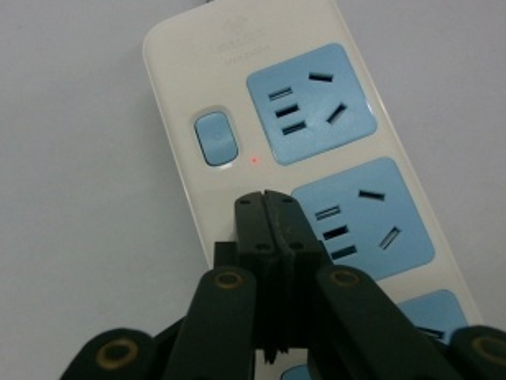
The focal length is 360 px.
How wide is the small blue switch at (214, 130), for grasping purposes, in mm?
~11mm
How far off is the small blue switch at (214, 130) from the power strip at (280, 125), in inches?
~0.9in
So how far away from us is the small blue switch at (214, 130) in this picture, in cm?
~12.1cm
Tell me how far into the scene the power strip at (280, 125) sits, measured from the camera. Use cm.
~11.7cm
